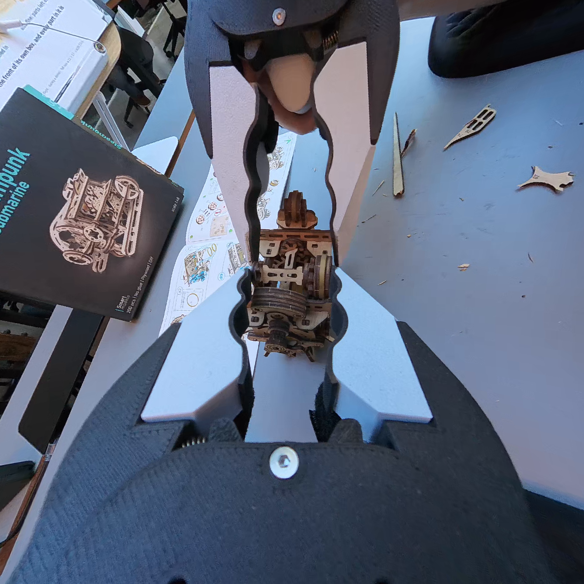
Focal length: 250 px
In this image, the depth of the surface at (80, 73) is roughly 299 millimeters.
Between the surface at (168, 2) and the surface at (141, 380), the nearer to the camera turns out to be the surface at (141, 380).
Relative to the camera, the surface at (221, 448) sits at a depth of 53 millimeters.
From the lens, the surface at (471, 139) is about 208 millimeters away.
